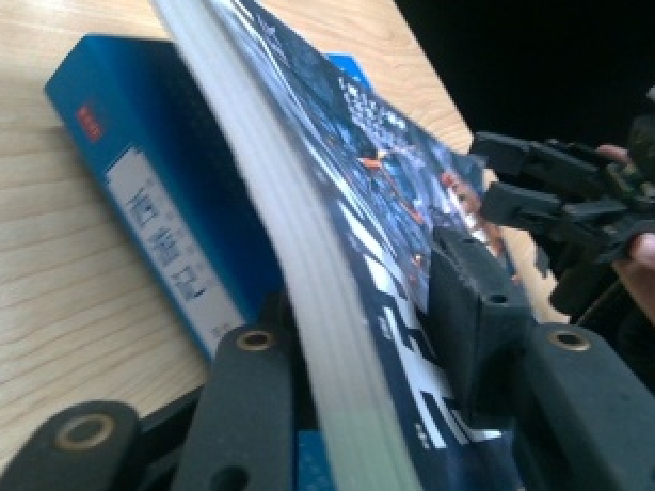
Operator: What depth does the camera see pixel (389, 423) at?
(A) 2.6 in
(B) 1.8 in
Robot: (A) 2.6 in
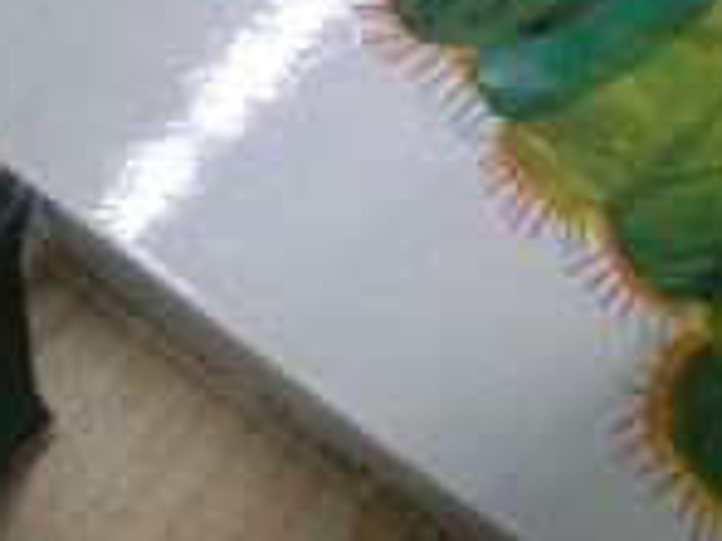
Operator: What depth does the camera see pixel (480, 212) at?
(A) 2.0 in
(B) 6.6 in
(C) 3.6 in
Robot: (C) 3.6 in
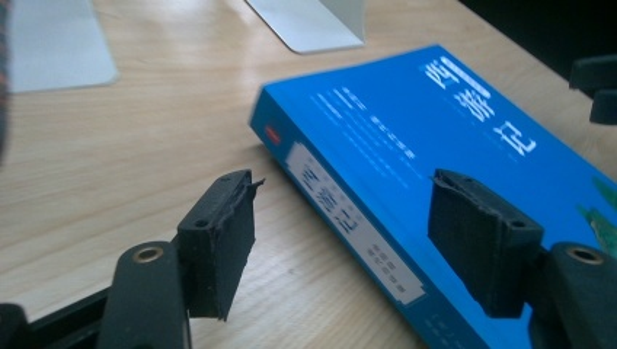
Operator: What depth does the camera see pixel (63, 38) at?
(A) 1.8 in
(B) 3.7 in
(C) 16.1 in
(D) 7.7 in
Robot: (D) 7.7 in
